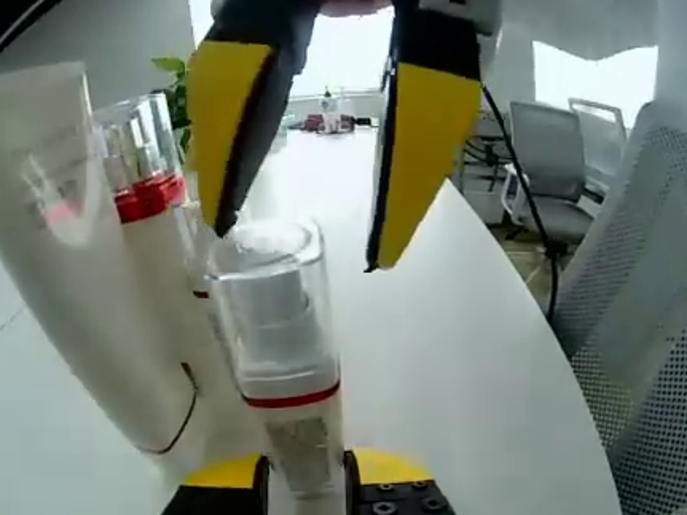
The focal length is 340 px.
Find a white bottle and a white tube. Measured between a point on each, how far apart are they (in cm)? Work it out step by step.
White bottle: pixel (265, 270), depth ≈ 6.8 cm
White tube: pixel (56, 217), depth ≈ 7.6 cm
Gap across the image ≈ 6.6 cm
Depth gap = 7.6 − 6.8 = 0.8 cm
Straight-line distance = √(gap across the image² + depth gap²) = √(6.6² + 0.8²) = 6.6 cm
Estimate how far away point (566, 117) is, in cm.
117.7
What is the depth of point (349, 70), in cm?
191.5
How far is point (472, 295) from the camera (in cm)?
24.4
